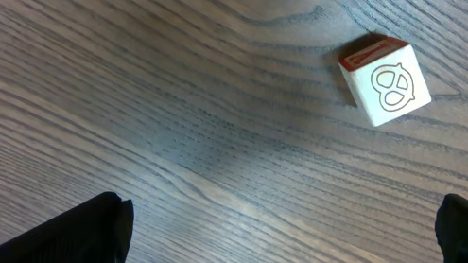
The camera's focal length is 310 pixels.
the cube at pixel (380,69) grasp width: 31 millimeters
